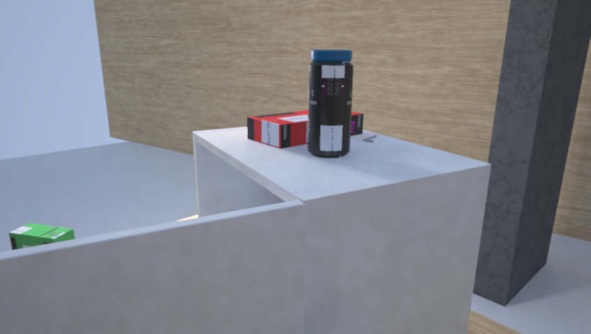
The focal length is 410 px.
How far from the camera would you say the spot at pixel [478, 286] is? Use a full sentence.

The spot at pixel [478, 286] lies at roughly 189.3 cm from the camera.

If I drew a straight line from the spot at pixel [357, 129] to the jar at [329, 103], how long would it be? Reply in plain English.

Straight-line distance, the spot at pixel [357, 129] to the jar at [329, 103]: 19.9 cm.

Is it more than 500 cm from the camera to the spot at pixel [479, 109]? Answer yes or no.

no

Who's farther from the camera here, the spot at pixel [365, 133] or the jar at [329, 103]? Use a full sentence.

Ranking the spot at pixel [365, 133] and the jar at [329, 103] by depth, the farther comes out as the spot at pixel [365, 133].

The spot at pixel [318, 152] further away than the spot at pixel [34, 305]? Answer yes or no.

yes

Let me know the depth of the spot at pixel [357, 129]. Use a full sentence.

The depth at the spot at pixel [357, 129] is 73.9 cm.

Guess how far the spot at pixel [429, 202] is from the lens. Use a full sentence.

The camera is separated from the spot at pixel [429, 202] by 51.1 cm.

